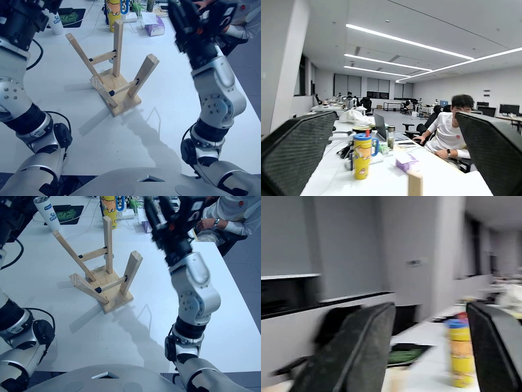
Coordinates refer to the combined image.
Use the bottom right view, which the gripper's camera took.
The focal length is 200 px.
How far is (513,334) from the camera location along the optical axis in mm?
59

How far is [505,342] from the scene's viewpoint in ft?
0.187

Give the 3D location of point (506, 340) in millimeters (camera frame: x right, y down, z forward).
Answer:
(36, 14, 58)

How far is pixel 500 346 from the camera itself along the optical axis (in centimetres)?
5.7

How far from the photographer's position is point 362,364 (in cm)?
6.6

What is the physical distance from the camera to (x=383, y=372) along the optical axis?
0.084 meters

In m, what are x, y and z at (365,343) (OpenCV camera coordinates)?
(-0.008, 0.016, 0.068)

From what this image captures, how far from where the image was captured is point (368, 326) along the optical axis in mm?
72

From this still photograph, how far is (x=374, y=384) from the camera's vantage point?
0.074m

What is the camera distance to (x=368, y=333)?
70 millimetres

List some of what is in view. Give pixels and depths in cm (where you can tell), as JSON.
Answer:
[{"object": "yellow cup", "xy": [461, 361], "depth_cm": 59.2}, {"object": "dark mat", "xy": [408, 354]}]
